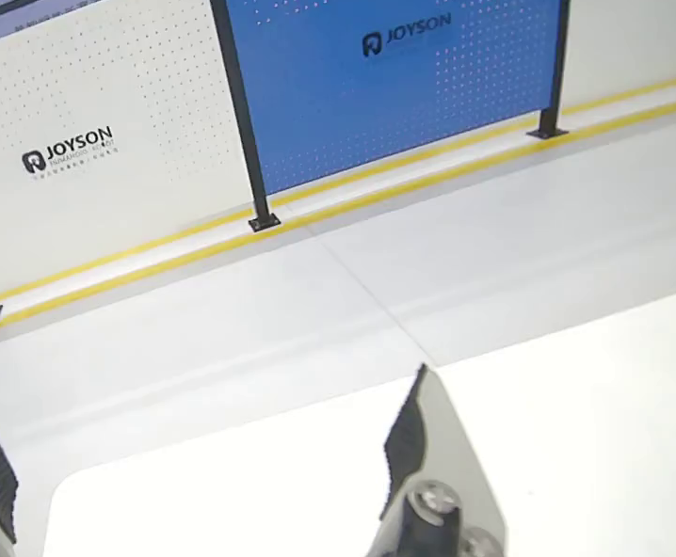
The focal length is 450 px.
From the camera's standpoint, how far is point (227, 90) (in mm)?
1952

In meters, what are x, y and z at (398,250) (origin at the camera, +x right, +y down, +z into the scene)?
(0.225, -0.102, 1.919)

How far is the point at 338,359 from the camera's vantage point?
1460 millimetres

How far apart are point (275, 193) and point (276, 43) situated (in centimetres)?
61.5

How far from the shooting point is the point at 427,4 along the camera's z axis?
213.4cm

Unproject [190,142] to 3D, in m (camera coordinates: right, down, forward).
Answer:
(-0.630, -0.604, 1.980)

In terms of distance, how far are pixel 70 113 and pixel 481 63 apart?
1799mm

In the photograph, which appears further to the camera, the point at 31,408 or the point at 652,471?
the point at 31,408

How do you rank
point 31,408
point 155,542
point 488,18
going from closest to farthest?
point 155,542
point 31,408
point 488,18

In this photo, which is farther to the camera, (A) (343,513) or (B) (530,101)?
(B) (530,101)

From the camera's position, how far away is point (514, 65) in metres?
2.422

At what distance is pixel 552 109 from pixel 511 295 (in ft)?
4.526

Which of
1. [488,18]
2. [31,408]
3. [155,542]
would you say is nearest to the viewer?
[155,542]

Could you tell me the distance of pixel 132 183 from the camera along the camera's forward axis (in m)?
1.946

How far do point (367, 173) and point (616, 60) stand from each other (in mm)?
1289

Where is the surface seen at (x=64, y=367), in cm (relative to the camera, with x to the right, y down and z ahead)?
(-104.6, 32.8, 153.9)

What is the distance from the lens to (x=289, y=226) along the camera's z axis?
2171 mm

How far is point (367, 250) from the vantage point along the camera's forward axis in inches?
76.11

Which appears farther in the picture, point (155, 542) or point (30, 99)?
point (30, 99)

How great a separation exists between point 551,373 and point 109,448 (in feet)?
4.034

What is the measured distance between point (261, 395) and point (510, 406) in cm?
100.8

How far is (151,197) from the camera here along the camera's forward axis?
2012 millimetres

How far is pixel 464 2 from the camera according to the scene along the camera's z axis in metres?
2.195
